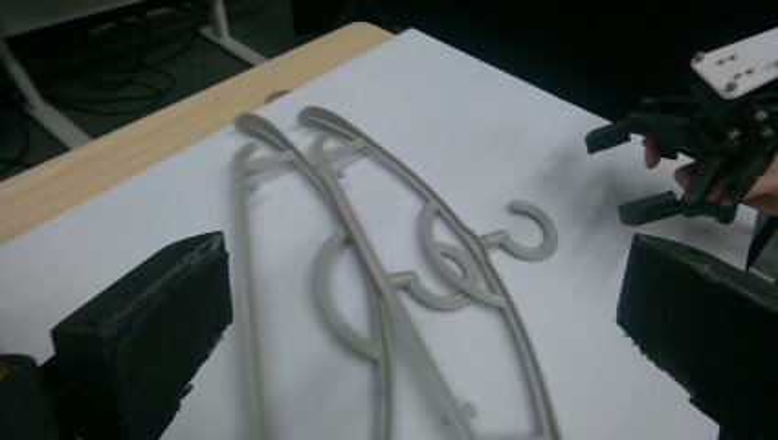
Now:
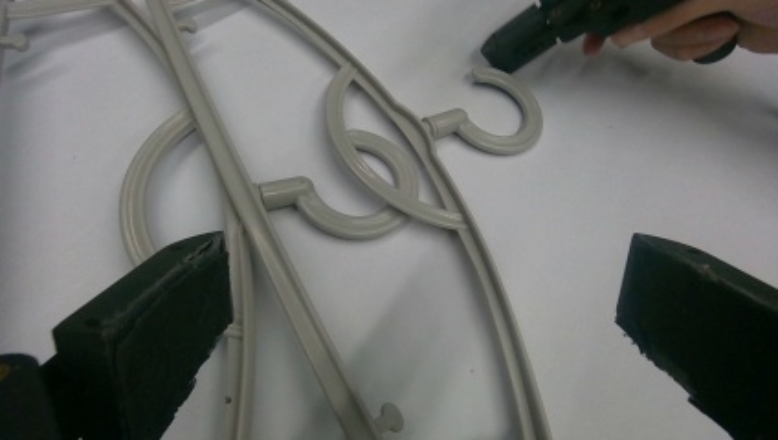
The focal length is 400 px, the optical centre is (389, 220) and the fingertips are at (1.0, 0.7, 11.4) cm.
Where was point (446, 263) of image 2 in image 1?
[497, 328]
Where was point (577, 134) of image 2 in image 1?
[582, 247]
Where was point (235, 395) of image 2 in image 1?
[386, 390]
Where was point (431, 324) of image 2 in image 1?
[489, 363]
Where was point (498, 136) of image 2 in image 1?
[528, 248]
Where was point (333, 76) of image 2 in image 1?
[424, 206]
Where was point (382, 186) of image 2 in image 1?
[457, 277]
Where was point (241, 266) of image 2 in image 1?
[383, 322]
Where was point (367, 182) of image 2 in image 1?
[448, 275]
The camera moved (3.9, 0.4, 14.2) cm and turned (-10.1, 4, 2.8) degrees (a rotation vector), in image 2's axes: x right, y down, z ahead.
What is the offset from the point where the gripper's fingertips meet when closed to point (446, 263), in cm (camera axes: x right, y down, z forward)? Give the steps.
Match in image 1: (497, 328)
Lens distortion: small
With the camera's turn undone = (497, 328) rotated by (10.1, -4, -2.8) degrees = (468, 250)
Shift in x = 468 − 446 = 22 px
Pixels from centre = 468 − 389 = 79 px
Depth = (focal length × move right − pixels from centre × move ahead) ÷ shift = (400 × 3.9 − 79 × 14.2) ÷ 22 = (1560 − 1121.8) ÷ 22 = 438.2 ÷ 22 = 19.9 cm
Right of the camera = (x − centre x) × depth ÷ focal length = (446 − 389) × 19.9 ÷ 400 = 2.8 cm
Down from the camera = (y − centre y) × depth ÷ focal length = (263 − 220) × 19.9 ÷ 400 = 2.1 cm
Offset = (right, down, depth) − fingertips = (2.8, 2.1, 19.9) − (1.0, 0.7, 11.4) = (1.8, 1.4, 8.5) cm
Between the fingers? no
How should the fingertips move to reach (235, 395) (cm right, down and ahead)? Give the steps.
Match in image 1: (386, 390)
Lens distortion: small
With the camera's turn undone = (386, 390) rotated by (10.1, -4, -2.8) degrees = (365, 313)
Shift in x = 365 − 235 = 130 px
Pixels from centre = 365 − 389 = -24 px
Depth = (focal length × move right − pixels from centre × move ahead) ÷ shift = (400 × 3.9 − (-24) × 14.2) ÷ 130 = (1560 − (-340.8)) ÷ 130 = 1900.8 ÷ 130 = 14.6 cm
Right of the camera = (x − centre x) × depth ÷ focal length = (235 − 389) × 14.6 ÷ 400 = -5.6 cm
Down from the camera = (y − centre y) × depth ÷ focal length = (395 − 220) × 14.6 ÷ 400 = 6.4 cm
Offset = (right, down, depth) − fingertips = (-5.6, 6.4, 14.6) − (1.0, 0.7, 11.4) = (-6.6, 5.7, 3.2) cm
Between the fingers? no
